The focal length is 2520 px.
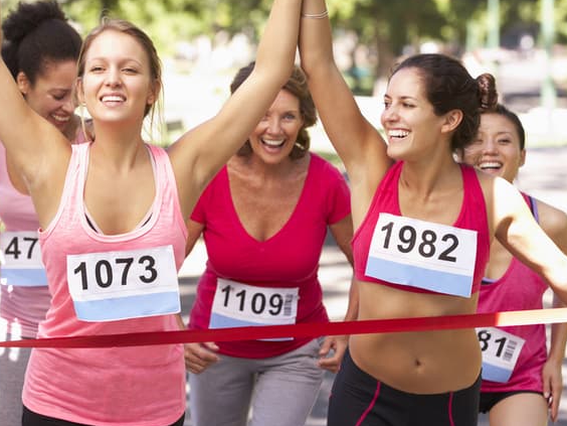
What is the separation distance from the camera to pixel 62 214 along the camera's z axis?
21.7ft

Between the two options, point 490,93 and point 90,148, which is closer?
point 90,148

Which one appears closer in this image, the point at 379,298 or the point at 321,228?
the point at 379,298

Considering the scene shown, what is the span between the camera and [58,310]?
688 centimetres

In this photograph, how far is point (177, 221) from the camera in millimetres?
6762

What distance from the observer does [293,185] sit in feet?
29.3

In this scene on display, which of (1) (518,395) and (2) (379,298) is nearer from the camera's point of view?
(2) (379,298)

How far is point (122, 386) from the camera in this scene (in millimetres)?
6789

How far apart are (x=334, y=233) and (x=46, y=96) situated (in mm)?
1152

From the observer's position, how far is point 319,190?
889 cm

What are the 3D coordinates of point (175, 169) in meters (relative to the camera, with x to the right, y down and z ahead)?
(-0.29, -0.12, 6.89)

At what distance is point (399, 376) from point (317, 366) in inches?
60.1

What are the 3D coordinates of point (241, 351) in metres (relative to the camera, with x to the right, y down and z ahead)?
(-0.15, 0.50, 9.02)

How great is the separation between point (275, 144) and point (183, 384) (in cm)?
187

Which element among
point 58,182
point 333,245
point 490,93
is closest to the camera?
point 58,182

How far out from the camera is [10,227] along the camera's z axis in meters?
8.96

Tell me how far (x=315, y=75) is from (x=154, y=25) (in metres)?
36.9

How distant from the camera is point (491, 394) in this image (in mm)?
8990

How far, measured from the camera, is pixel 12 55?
910cm

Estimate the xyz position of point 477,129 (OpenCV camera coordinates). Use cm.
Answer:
(60, -26, 776)

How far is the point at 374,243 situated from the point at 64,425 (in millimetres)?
1106

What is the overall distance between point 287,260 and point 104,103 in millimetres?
2232

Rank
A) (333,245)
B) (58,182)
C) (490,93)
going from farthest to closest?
(333,245) → (490,93) → (58,182)
